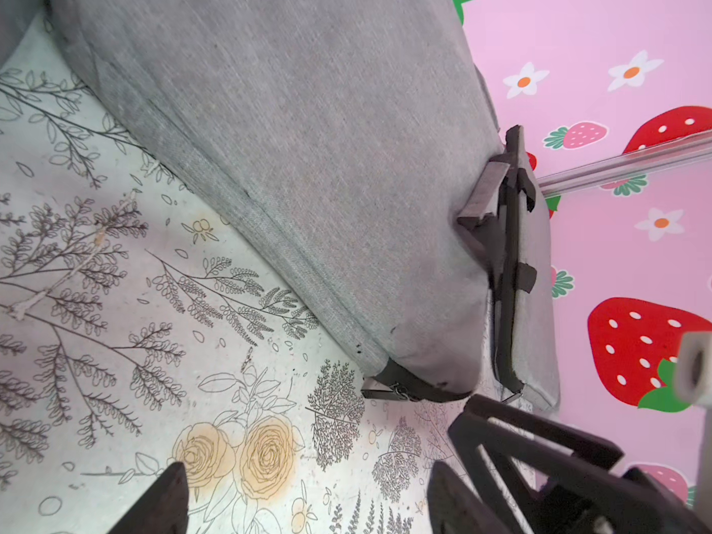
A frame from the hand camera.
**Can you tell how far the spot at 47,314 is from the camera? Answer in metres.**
Somewhere near 0.104 metres.

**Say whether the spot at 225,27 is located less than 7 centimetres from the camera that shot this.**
no

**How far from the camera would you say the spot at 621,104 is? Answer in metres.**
0.652 metres, roughly.

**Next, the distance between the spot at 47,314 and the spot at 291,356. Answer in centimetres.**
Somewhere around 11.6 centimetres.

